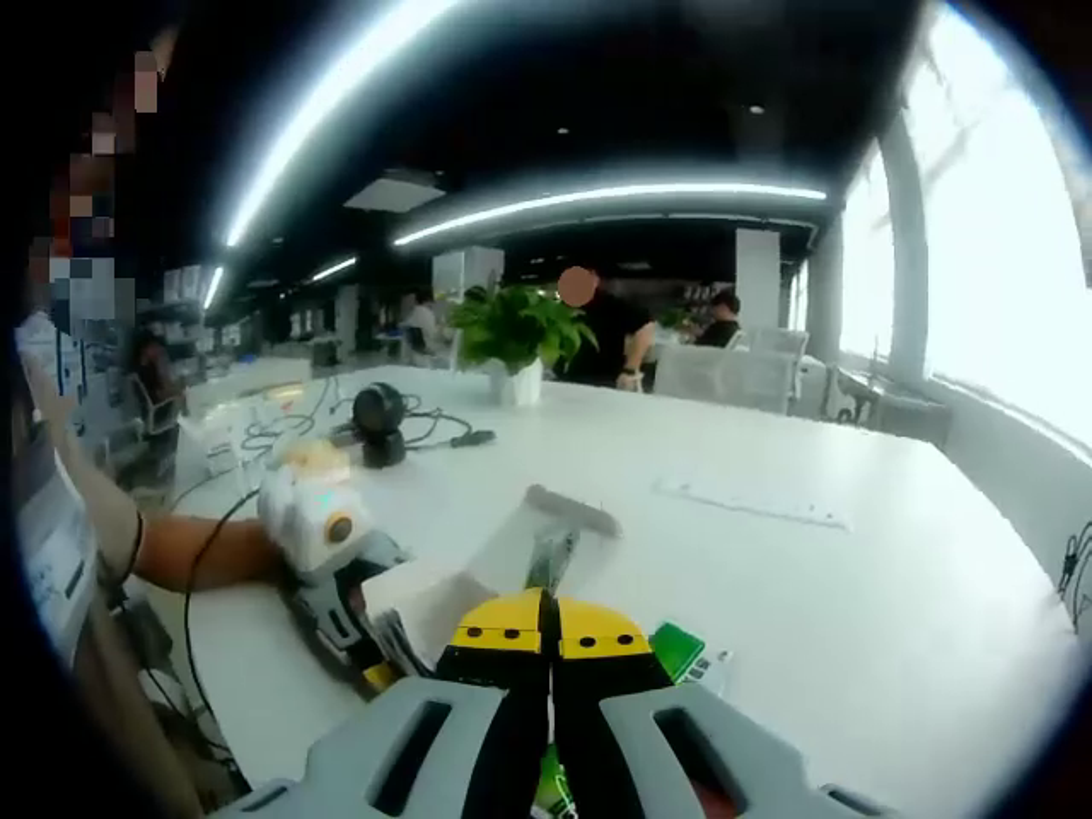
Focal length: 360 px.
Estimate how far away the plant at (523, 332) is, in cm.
88.8
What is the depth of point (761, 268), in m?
3.950
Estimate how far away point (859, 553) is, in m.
0.309
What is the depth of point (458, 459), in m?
0.614
